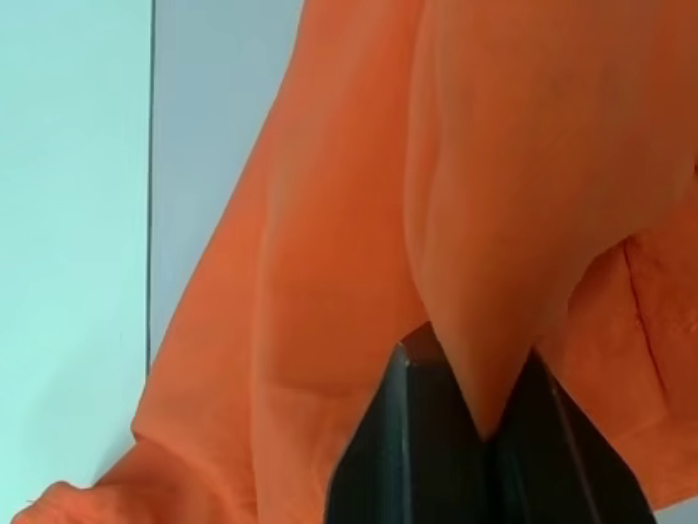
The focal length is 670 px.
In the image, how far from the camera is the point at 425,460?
64 mm

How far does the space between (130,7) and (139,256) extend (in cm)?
9.8

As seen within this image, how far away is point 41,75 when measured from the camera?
272 mm

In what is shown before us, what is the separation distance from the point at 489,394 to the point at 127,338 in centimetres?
18.2

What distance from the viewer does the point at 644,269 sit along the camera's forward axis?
0.152 meters

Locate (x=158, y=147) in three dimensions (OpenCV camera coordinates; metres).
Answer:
(-0.067, -0.040, 0.242)

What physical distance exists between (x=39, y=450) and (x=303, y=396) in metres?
0.161

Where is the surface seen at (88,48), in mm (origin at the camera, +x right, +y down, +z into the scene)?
(-99, -81, 265)

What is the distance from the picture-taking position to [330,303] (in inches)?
4.50

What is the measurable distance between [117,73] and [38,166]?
4.7 centimetres

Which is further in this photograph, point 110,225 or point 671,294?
point 110,225

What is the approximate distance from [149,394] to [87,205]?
0.081 metres

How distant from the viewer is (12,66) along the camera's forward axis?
279 millimetres

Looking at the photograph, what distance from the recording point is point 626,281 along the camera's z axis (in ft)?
0.502

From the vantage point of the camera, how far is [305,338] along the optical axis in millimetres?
115

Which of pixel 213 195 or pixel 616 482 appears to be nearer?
pixel 616 482

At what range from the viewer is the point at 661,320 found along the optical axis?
149 millimetres

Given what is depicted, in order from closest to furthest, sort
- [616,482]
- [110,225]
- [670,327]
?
[616,482]
[670,327]
[110,225]

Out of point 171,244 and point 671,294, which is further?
point 171,244

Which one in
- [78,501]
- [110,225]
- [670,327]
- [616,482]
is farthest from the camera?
[110,225]

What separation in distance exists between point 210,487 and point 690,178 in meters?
0.152

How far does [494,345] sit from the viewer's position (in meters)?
0.070

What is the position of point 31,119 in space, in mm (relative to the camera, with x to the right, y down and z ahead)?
(-123, -55, 268)
